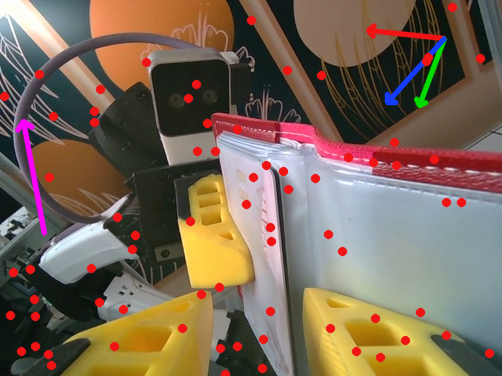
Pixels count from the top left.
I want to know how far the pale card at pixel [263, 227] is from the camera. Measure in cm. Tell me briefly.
Around 10.2 centimetres.
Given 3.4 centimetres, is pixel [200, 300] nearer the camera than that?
nope
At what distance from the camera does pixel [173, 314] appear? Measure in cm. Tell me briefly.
Close to 7.5 centimetres.
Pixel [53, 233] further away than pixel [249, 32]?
yep
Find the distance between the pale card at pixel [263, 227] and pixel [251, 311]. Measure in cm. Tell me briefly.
~6.2 centimetres
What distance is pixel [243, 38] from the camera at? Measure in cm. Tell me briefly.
Roughly 60.3 centimetres from the viewpoint.
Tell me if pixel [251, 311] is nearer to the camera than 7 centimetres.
nope
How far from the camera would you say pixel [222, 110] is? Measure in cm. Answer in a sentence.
It's roughly 17.9 centimetres from the lens.
